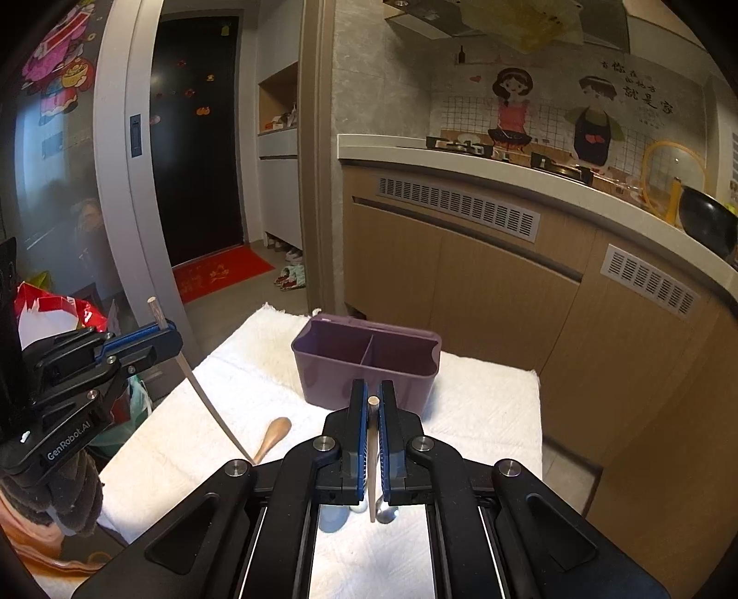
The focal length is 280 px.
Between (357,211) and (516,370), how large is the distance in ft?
2.865

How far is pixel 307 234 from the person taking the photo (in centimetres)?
120.1

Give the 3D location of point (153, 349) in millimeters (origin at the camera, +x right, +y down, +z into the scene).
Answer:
(-125, 21, 129)

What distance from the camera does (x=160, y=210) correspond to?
168.8 cm

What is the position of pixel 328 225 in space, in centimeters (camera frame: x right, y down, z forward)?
(-17.3, -36.7, 114.7)

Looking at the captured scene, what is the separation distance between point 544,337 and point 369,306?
30.71 inches

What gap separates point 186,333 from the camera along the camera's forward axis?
3.163 ft

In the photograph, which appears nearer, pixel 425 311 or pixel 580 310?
pixel 580 310

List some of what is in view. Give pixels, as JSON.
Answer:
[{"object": "pale wooden chopstick", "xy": [371, 461]}]

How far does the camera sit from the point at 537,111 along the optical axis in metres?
0.830

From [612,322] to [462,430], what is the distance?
20.35 inches

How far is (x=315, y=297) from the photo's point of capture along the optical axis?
135.8cm

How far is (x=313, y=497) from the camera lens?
0.068 metres

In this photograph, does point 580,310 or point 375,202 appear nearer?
point 580,310

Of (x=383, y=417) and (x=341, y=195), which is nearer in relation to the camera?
(x=383, y=417)

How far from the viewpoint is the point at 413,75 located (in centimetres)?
101.9

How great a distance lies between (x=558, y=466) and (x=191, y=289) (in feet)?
7.450

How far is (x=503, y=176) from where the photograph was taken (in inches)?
23.52
